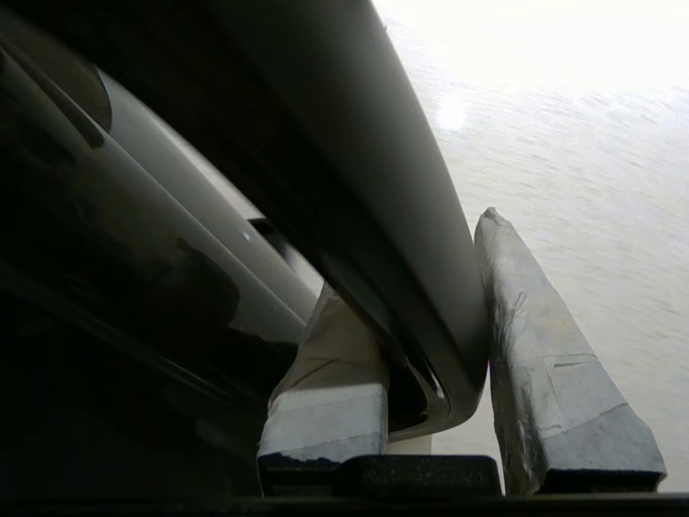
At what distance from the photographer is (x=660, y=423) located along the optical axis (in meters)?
0.26

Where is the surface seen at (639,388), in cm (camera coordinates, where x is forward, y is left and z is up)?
(26.3, -18.0, -8.0)

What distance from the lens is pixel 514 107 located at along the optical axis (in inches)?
14.74

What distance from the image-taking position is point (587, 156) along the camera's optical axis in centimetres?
34.2

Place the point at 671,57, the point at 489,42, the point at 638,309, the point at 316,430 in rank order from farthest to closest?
1. the point at 489,42
2. the point at 671,57
3. the point at 638,309
4. the point at 316,430

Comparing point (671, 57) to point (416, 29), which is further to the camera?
point (416, 29)

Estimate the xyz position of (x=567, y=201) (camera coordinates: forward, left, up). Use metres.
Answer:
(0.333, -0.169, 0.043)

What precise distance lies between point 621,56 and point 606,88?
0.04 metres

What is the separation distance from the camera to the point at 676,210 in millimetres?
297

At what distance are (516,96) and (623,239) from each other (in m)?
0.15

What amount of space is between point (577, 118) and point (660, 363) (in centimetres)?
20.1

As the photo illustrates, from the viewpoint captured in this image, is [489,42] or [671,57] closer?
[671,57]

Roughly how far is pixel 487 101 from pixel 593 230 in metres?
0.14

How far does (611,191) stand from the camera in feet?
1.07

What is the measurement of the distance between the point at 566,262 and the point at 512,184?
2.95 inches

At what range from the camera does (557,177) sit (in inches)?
13.53

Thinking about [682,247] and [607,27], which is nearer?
[682,247]

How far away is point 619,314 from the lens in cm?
28.7

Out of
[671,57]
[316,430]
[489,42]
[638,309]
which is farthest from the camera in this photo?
[489,42]

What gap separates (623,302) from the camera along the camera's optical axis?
0.947 ft

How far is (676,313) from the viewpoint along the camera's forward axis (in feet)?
0.90

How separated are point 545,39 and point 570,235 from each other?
191 mm

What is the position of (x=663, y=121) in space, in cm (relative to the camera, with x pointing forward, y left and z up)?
(32.2, -24.0, 10.3)
